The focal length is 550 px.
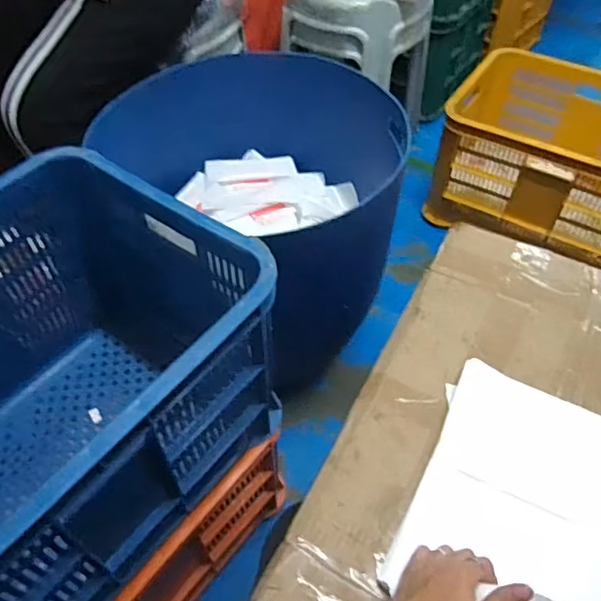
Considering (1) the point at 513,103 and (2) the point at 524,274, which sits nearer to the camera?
(2) the point at 524,274

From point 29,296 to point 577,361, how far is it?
0.737 meters

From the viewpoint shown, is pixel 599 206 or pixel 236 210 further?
pixel 599 206

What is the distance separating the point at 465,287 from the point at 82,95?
734mm

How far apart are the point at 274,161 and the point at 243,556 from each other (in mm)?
771

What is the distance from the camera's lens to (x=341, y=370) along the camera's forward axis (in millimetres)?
1084

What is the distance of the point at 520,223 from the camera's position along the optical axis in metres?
1.289

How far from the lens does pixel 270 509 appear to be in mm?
918

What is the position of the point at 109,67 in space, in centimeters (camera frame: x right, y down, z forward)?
(-34.8, -42.0, 99.4)

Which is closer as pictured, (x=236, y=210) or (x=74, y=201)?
(x=74, y=201)

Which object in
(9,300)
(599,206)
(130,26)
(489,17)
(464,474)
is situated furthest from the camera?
(489,17)

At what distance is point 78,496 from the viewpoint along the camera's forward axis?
42.6 centimetres

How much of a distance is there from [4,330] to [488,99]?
1296 mm

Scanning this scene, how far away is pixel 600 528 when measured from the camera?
589 millimetres

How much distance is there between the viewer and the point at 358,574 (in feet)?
1.840

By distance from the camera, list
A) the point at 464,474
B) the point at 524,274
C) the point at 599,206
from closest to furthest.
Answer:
the point at 464,474 < the point at 524,274 < the point at 599,206

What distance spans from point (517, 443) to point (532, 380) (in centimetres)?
10.7

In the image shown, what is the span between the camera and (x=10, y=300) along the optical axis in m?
0.704

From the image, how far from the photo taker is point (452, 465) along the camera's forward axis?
0.629 m

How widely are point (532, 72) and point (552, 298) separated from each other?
0.866 m

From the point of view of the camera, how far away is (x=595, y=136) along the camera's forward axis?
1404mm

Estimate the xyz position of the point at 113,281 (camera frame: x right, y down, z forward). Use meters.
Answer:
(-0.272, -0.027, 0.778)

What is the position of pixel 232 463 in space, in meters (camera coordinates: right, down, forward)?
(-0.088, 0.209, 0.682)
